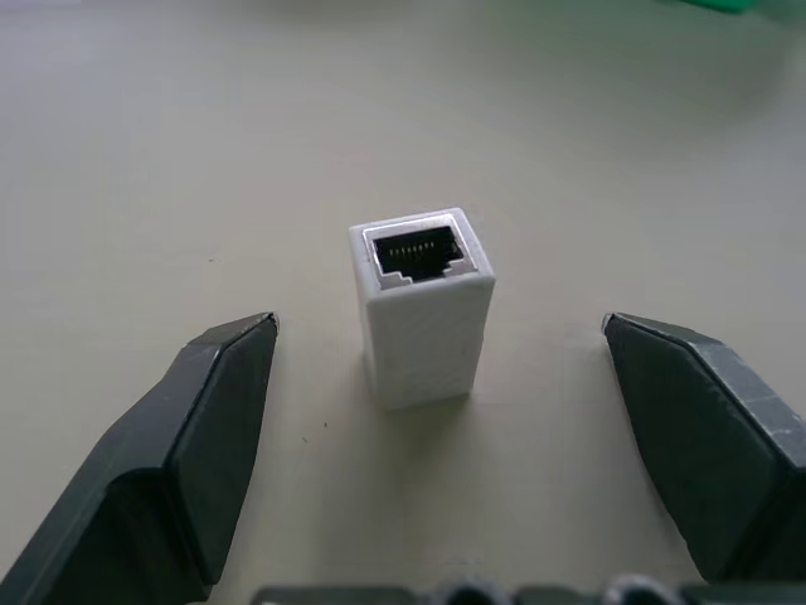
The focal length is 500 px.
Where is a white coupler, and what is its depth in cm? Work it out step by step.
Position in the image: (422, 304)
Edges: (362, 317), (490, 299)
Size in the image = √((490 - 362)² + (317 - 299)²) = 129 px
Physical size ≈ 2.1 cm
Depth = focal length · physical size / size in the image = 500 · 2.1 / 129 = 8.1 cm
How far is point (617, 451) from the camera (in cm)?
9.3
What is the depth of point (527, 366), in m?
0.10
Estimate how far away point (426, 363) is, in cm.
8.7
